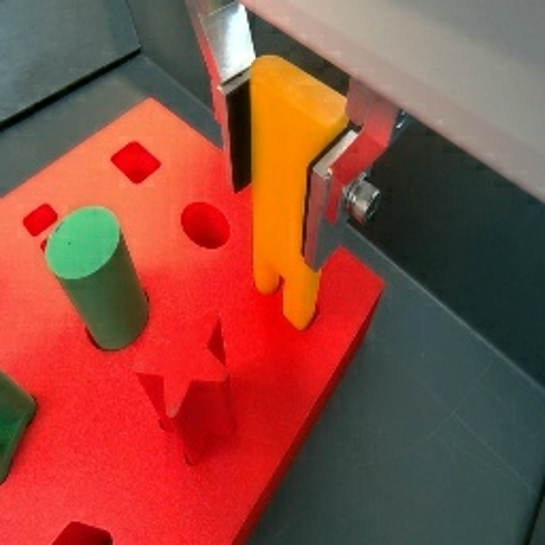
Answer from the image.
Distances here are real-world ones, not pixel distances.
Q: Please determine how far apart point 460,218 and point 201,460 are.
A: 21 centimetres
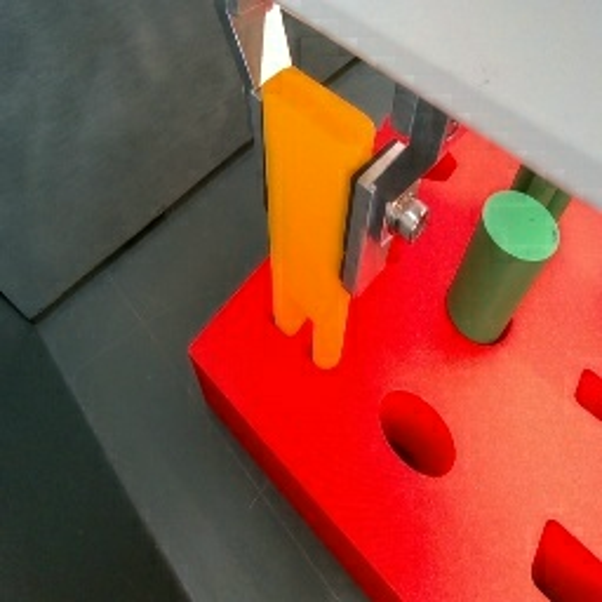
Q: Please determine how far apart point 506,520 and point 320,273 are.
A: 11 centimetres
